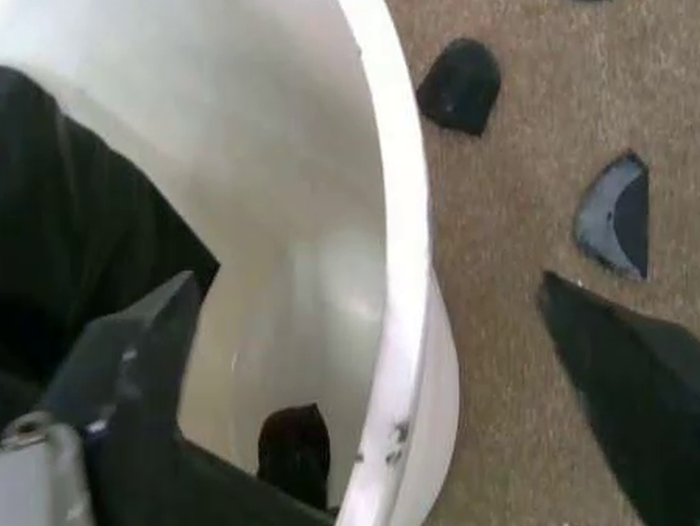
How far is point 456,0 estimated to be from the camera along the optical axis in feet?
1.46

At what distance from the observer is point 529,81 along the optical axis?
0.41 m

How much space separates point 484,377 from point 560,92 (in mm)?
173

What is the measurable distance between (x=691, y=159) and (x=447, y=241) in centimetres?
16.6

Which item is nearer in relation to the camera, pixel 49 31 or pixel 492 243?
pixel 49 31

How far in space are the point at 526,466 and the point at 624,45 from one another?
24.1cm

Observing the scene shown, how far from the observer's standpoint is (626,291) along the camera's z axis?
0.35 metres

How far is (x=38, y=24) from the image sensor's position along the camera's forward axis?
0.22 m

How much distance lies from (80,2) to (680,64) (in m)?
0.38

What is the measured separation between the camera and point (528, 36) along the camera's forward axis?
417 mm

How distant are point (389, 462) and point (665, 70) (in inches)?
14.11

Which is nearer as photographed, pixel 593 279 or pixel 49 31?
pixel 49 31

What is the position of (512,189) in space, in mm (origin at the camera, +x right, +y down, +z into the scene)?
(123, -42, 394)

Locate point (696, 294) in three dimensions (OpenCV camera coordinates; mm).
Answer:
(222, 16, 337)

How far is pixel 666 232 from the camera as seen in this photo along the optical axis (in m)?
0.35

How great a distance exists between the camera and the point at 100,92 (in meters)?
0.25

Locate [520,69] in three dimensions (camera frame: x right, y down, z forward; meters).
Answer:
(0.134, -0.114, 0.413)

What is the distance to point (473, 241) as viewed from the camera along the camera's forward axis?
0.39m

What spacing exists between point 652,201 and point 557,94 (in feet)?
0.30

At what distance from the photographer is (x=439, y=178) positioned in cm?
41.5

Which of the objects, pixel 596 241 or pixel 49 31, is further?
pixel 596 241
